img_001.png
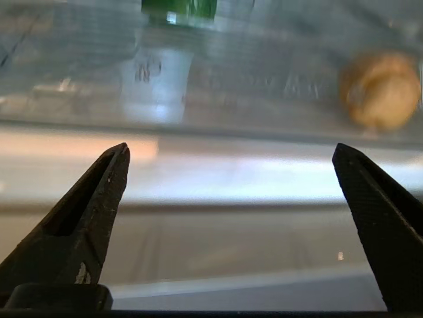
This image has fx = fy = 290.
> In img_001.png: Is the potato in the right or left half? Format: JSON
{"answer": "right"}
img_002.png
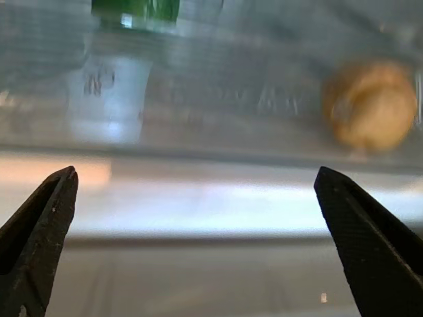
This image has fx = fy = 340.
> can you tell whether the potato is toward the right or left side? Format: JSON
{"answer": "right"}
